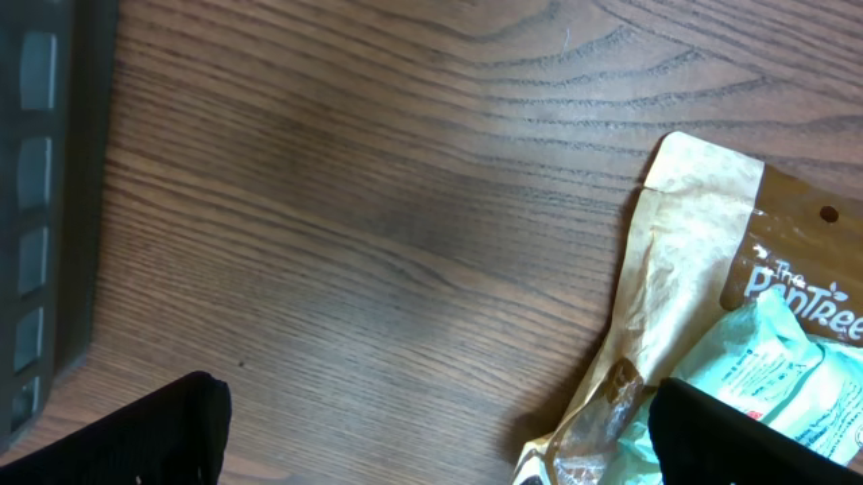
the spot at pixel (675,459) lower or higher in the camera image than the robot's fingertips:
lower
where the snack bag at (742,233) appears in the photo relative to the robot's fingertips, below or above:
above
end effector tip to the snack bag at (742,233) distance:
169 mm
